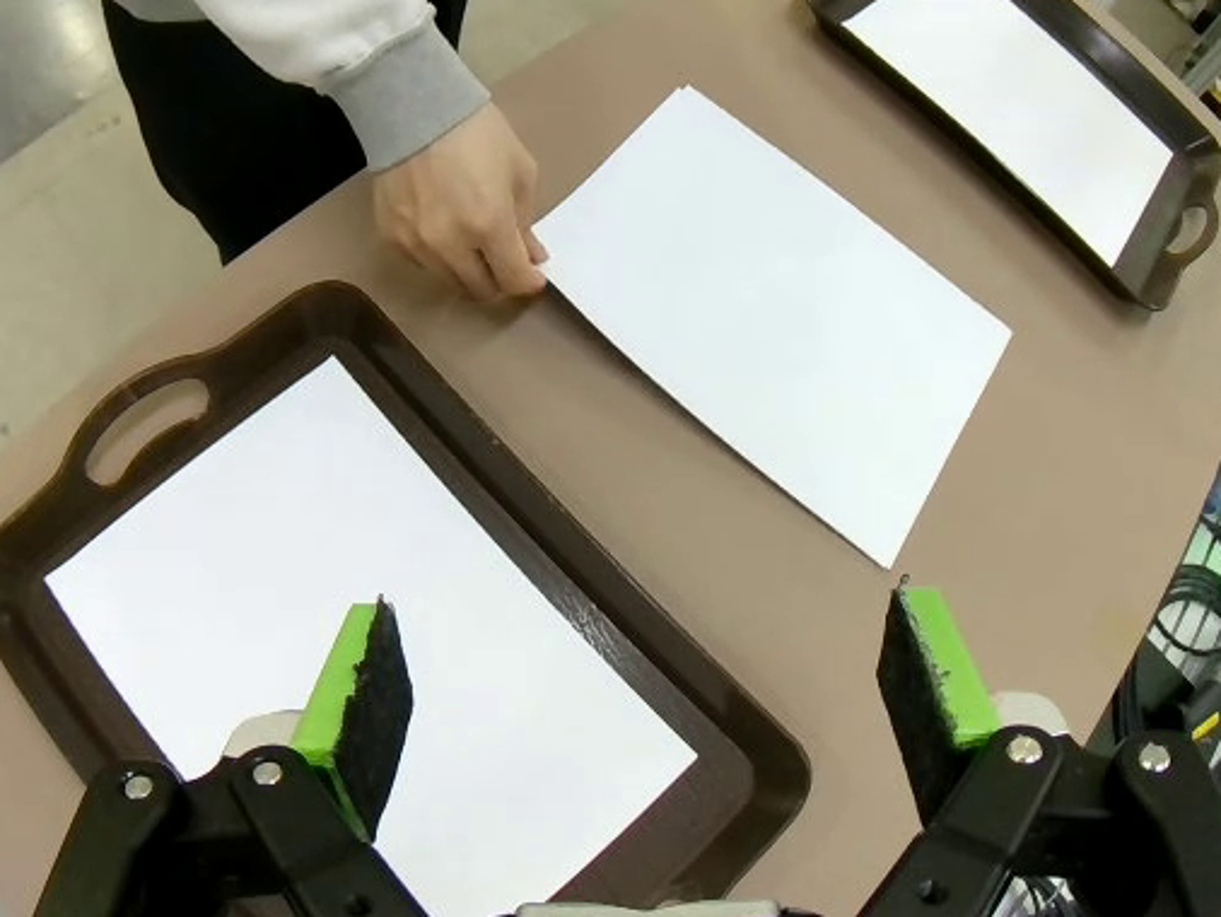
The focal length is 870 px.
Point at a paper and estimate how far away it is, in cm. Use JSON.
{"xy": [802, 334], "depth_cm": 55.1}
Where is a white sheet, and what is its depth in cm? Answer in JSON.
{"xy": [964, 44], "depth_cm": 70.2}
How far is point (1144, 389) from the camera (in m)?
0.597
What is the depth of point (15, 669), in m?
0.353
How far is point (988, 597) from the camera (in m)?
0.501
